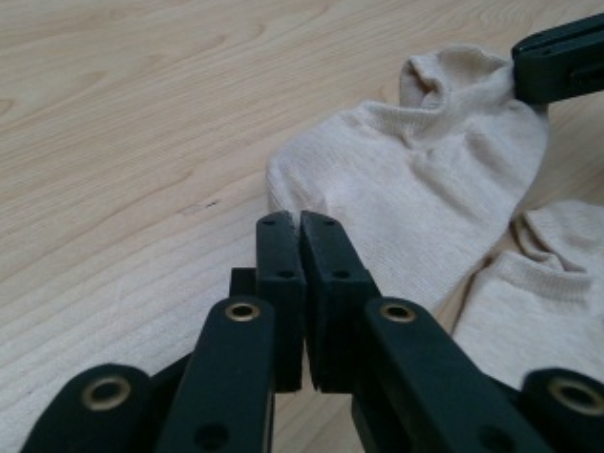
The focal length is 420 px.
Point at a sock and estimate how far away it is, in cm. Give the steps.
Location: (415, 171)
Edge pixels: (359, 107), (502, 234)
Apparent span = sqrt((502 - 359)^2 + (234 - 107)^2) = 191 px
Actual span ≈ 7.0 cm
Distance from the camera = focal length * actual span / apparent span = 420 * 7.0 / 191 = 15.4 cm
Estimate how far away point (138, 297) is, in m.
0.150
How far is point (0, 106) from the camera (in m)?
0.207
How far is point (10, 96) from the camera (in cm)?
21.3
